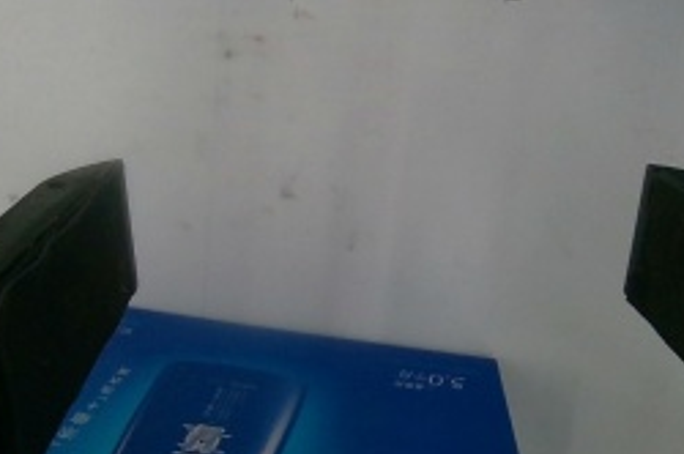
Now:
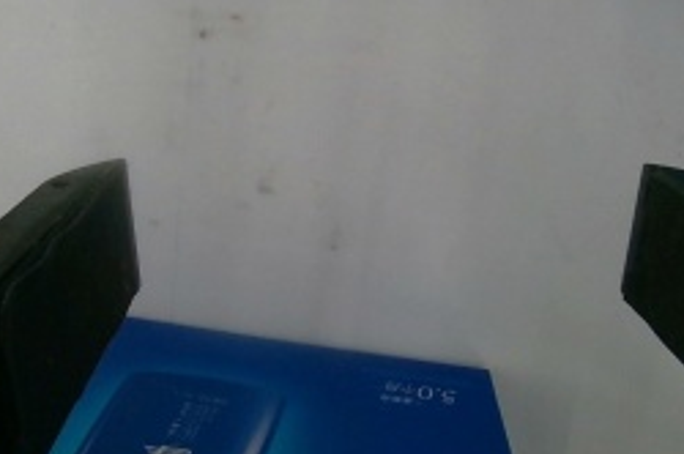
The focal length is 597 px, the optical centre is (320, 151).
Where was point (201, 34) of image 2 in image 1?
[226, 54]
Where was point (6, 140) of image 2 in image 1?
[52, 153]
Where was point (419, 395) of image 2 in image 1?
[431, 381]
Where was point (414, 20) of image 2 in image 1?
[421, 38]
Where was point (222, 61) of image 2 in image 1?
[246, 78]
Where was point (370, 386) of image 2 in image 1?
[386, 374]
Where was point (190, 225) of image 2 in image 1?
[219, 228]
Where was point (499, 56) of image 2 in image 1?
[500, 69]
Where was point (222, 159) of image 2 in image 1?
[248, 168]
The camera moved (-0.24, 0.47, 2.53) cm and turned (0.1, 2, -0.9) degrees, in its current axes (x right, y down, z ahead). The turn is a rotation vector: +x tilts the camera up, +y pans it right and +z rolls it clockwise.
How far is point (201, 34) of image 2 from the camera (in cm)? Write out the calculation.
Same point in image 1: (226, 54)
Lens distortion: small
With the camera's turn undone = (226, 54) rotated by (-0.1, -2, 0.9) degrees = (206, 53)
Parallax in y = 53 - 34 = 19 px
Pixels from centre = 53 - 151 = -98 px
Depth = (focal length * move down - pixels from centre * move ahead) / parallax = (597 * 0.47 - (-98) * 2.53) / 19 = (280.59 - (-247.94)) / 19 = 528.53 / 19 = 27.8 cm
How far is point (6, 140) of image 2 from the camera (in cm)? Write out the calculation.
Same point in image 1: (52, 153)
Lens distortion: small
With the camera's turn undone = (52, 153) rotated by (-0.1, -2, 0.9) degrees = (27, 150)
Parallax in x = 27 - 6 = 21 px
Pixels from centre = 27 - 320 = -293 px
Depth = (focal length * move right - pixels from centre * move ahead) / parallax = (597 * (-0.24) - (-293) * 2.53) / 21 = (-143.28 - (-741.29)) / 21 = 598.01 / 21 = 28.5 cm
